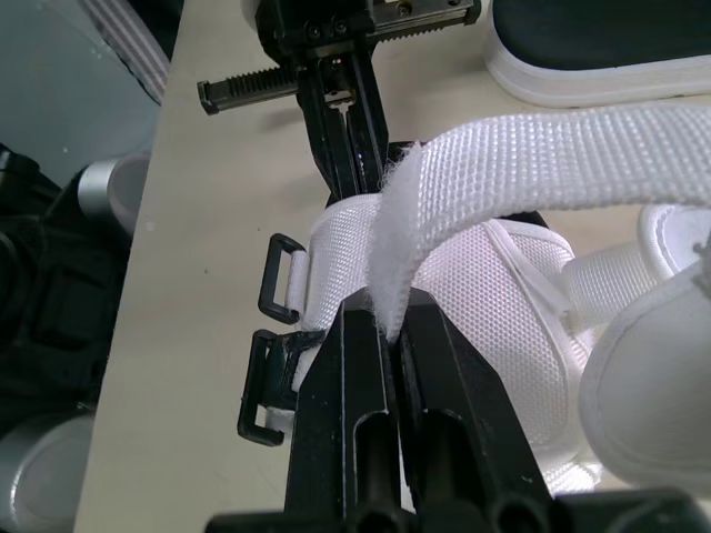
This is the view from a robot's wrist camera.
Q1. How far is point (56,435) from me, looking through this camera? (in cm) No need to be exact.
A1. Approximately 30 centimeters.

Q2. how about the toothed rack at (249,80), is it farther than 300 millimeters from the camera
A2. no

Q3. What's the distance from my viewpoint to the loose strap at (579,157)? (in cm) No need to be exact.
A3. 7 centimeters from the camera.

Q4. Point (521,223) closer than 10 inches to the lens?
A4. yes

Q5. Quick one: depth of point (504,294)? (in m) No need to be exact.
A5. I'd say 0.12 meters.

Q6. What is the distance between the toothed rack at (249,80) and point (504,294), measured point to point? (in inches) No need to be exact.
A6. That's roughly 6 inches.

